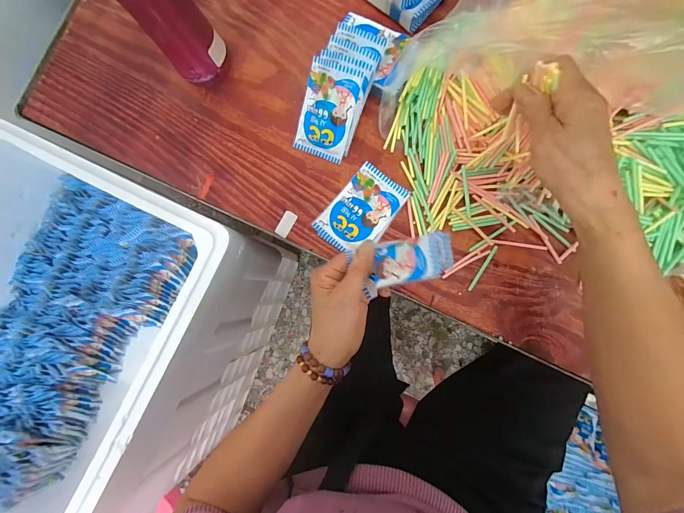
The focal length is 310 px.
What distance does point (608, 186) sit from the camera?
236 mm

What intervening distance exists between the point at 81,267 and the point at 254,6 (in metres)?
0.500

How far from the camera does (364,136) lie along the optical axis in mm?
391

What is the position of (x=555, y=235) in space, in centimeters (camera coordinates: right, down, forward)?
(24.1, -2.4, 35.1)

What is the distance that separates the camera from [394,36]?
0.372m

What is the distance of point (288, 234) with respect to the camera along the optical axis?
390mm

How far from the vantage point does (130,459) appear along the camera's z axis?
39.0cm

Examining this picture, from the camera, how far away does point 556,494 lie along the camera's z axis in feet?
2.151

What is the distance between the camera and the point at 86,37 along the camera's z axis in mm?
441

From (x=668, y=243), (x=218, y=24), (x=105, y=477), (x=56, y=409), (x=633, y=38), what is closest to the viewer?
(x=633, y=38)

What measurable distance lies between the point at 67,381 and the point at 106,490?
0.256m

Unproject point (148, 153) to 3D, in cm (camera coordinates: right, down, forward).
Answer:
(-26.5, -14.1, 42.5)

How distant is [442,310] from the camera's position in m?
0.361

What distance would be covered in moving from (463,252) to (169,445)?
536mm

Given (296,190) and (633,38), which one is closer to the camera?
(633,38)

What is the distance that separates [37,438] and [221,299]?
1.423 feet

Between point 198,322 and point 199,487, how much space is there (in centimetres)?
17.4

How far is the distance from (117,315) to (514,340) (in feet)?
1.924

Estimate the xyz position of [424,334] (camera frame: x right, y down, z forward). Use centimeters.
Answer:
(25.6, 24.1, 95.8)

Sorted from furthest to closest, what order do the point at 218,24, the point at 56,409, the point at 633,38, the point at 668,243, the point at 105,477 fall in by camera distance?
the point at 56,409 → the point at 218,24 → the point at 105,477 → the point at 668,243 → the point at 633,38

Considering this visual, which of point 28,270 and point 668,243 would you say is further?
point 28,270

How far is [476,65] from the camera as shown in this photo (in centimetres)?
34.5
